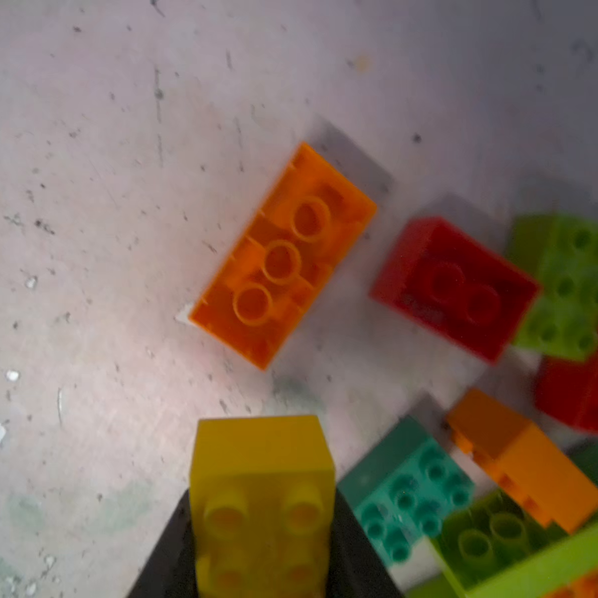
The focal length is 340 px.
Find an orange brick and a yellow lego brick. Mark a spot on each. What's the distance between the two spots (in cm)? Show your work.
Orange brick: pixel (500, 437), depth ≈ 13.2 cm
Yellow lego brick: pixel (264, 470), depth ≈ 7.4 cm
Difference across the image ≈ 9.5 cm
Depth difference = 13.2 - 7.4 = 5.8 cm
Total distance = sqrt(difference across the image^2 + depth difference^2) = sqrt(9.5^2 + 5.8^2) = 11.1 cm
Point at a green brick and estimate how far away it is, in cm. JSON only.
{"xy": [573, 252], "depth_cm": 12.2}
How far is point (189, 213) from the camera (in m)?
0.130
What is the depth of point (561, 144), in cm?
13.7
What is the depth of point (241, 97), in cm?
12.5
